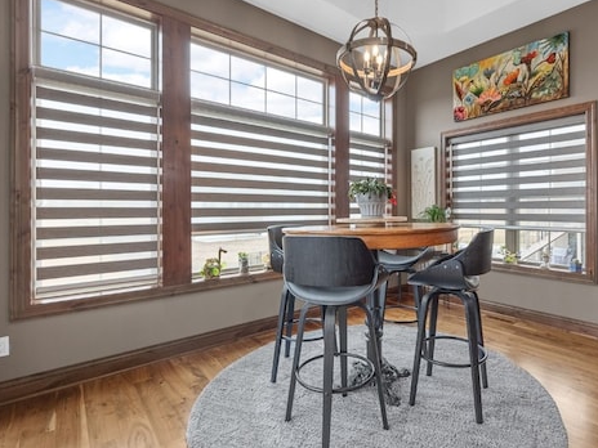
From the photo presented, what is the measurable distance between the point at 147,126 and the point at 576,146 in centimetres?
383

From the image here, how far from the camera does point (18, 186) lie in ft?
7.92

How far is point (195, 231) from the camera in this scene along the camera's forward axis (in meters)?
3.18

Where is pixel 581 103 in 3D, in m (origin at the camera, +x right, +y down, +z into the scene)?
(2.64, -1.12, 3.06)

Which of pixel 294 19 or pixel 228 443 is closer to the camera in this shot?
pixel 228 443

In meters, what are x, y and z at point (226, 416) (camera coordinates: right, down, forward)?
(-0.39, 1.06, 2.10)

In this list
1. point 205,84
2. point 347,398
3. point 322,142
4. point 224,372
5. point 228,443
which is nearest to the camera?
point 228,443

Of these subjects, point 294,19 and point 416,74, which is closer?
point 294,19

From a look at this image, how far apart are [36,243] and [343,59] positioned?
2.39 m

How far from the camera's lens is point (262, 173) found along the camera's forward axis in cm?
355

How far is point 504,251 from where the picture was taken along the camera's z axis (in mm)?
3843

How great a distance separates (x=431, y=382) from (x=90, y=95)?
9.99ft

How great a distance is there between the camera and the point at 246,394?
2.33m

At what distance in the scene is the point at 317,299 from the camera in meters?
1.79

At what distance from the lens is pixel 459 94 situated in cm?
409

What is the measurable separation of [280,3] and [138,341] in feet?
10.3

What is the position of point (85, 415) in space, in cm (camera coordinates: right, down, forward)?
(-119, 108, 224)

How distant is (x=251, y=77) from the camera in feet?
11.5

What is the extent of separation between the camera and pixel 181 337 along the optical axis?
3.07 metres

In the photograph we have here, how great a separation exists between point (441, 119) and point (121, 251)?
377 centimetres

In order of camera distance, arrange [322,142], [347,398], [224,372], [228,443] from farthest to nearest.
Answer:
[322,142], [224,372], [347,398], [228,443]

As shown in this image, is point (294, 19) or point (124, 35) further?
point (294, 19)

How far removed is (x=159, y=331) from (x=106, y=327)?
371mm
